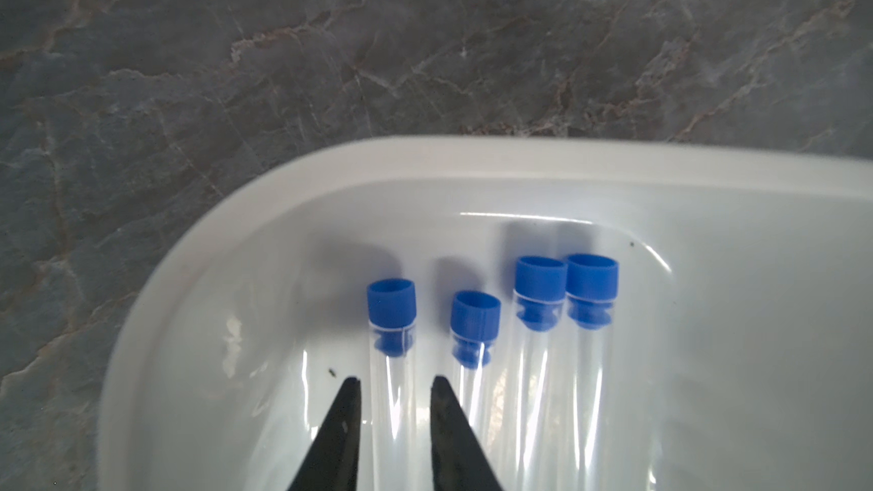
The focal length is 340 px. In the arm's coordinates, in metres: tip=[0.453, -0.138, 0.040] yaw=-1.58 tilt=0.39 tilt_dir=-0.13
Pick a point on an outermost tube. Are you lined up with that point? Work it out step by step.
Outermost tube: at (395, 417)
Spot straight below the gripper: (389, 359)
Gap right in the image ≈ 0.002 m
Gap up in the image ≈ -0.020 m
Image right, in the arm's axes = (cos(yaw), sin(yaw)) = (cos(-1.58), sin(-1.58)) = (-0.009, -1.000)
Image up, in the arm's axes = (-sin(yaw), cos(yaw)) = (1.000, -0.009)
Move = gap right · image right + gap up · image up = 0.002 · (-0.009, -1.000) + (-0.020) · (1.000, -0.009) = (-0.020, -0.002) m
Goal = tip + move = (0.453, -0.138) + (-0.020, -0.002) = (0.433, -0.140) m
Distance to move = √((-0.020)² + (-0.002)²) = 0.02010 m
Lined up (within 0.02 m)? 0.02010 ≥ 0.02, so no
